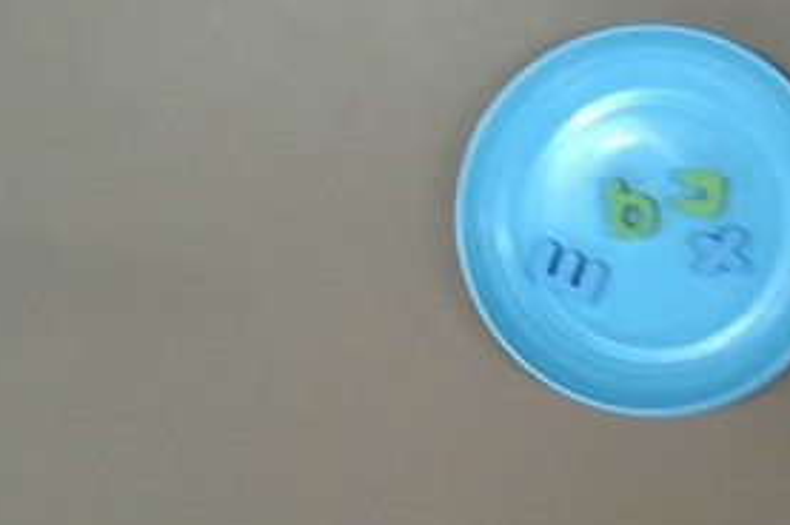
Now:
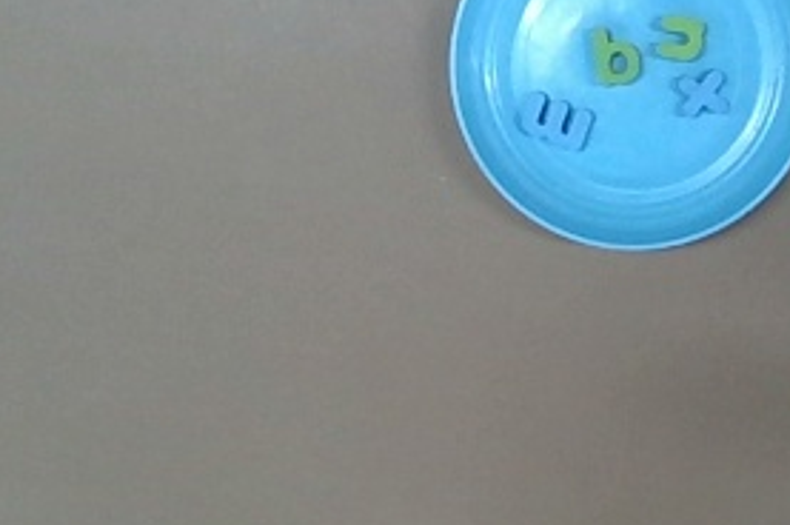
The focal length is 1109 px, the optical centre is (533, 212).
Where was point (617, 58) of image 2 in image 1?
[632, 210]
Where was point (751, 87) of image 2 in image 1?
[773, 247]
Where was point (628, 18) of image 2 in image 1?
[646, 169]
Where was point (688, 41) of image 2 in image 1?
[708, 196]
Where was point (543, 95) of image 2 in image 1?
[554, 244]
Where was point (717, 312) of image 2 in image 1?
[729, 482]
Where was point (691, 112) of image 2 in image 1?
[709, 270]
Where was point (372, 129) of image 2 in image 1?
[380, 267]
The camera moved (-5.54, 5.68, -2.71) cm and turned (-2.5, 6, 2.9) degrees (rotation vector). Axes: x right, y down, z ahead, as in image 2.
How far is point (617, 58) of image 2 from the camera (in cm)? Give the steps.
Match in image 1: (632, 210)
Lens distortion: small
With the camera's turn undone = (632, 210) rotated by (2.5, -6, -2.9) degrees = (514, 160)
Disparity in x = 514 - 617 = -103 px
Pixels from centre = 514 - 533 = -19 px
Depth = (focal length · move right - pixels from centre · move ahead) / disparity = (1109 · (-5.54) - (-19) · (-2.71)) / (-103) = (-6143.86 - 51.49) / (-103) = -6195.35 / (-103) = 60.1 cm
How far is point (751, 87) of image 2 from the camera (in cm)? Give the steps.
Match in image 1: (773, 247)
Lens distortion: small
With the camera's turn undone = (773, 247) rotated by (2.5, -6, -2.9) degrees = (654, 189)
Disparity in y = 189 - 87 = 102 px
Pixels from centre = 189 - 212 = -23 px
Depth = (focal length · move down - pixels from centre · move ahead) / disparity = (1109 · 5.68 - (-23) · (-2.71)) / 102 = (6299.12 - 62.33) / 102 = 6236.79 / 102 = 61.1 cm
